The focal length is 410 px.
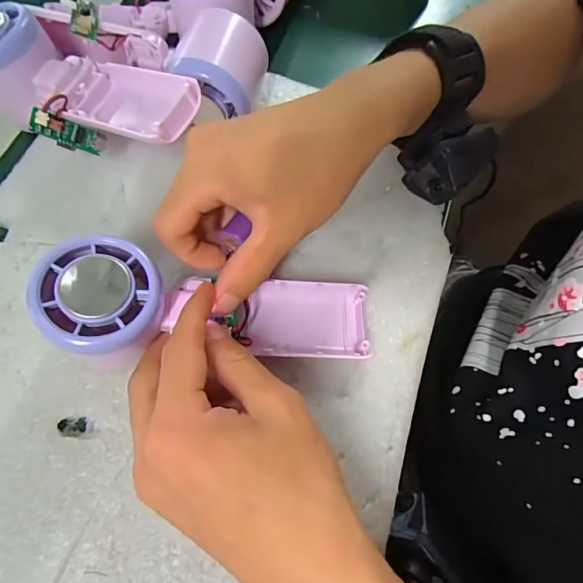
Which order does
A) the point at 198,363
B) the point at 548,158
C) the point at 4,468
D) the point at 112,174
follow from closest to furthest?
the point at 198,363 → the point at 4,468 → the point at 112,174 → the point at 548,158

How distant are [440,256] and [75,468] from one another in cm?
23.3

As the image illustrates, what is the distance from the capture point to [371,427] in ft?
0.714

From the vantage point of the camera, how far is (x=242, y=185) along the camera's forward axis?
18.6 cm

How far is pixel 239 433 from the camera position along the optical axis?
154 millimetres

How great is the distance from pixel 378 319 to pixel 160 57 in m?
0.211

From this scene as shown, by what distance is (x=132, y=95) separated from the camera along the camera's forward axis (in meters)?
0.243

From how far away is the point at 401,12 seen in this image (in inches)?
14.04

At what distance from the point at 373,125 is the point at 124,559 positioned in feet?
0.768

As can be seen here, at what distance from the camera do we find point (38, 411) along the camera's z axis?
0.705 ft

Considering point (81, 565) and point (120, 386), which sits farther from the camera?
point (120, 386)

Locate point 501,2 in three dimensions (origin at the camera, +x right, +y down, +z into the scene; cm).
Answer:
(13.4, -18.5, 26.3)

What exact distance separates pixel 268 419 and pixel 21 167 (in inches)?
9.37

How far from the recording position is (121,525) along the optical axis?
0.197 meters

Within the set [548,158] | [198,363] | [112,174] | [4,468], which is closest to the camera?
[198,363]

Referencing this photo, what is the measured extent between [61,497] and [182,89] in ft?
0.709

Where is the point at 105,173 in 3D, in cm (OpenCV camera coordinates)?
(-12.2, -7.8, 27.1)

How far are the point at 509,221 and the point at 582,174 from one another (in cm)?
14.4

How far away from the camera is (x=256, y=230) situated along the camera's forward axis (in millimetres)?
197

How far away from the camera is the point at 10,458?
204 millimetres

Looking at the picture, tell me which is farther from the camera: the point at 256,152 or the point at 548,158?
the point at 548,158

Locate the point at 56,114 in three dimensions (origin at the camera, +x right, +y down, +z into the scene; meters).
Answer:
(-0.135, -0.102, 0.236)

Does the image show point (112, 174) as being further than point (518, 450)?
Yes
